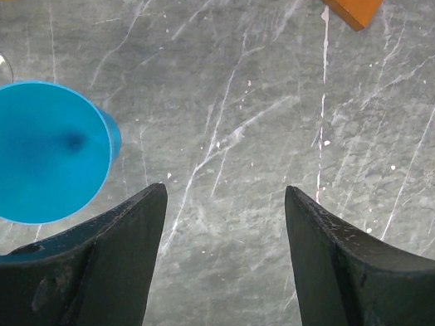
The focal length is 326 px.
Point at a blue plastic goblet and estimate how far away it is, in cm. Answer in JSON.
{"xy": [40, 150], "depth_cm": 26.0}
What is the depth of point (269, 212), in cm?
41.1
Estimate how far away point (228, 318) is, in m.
0.41
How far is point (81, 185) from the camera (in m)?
0.25
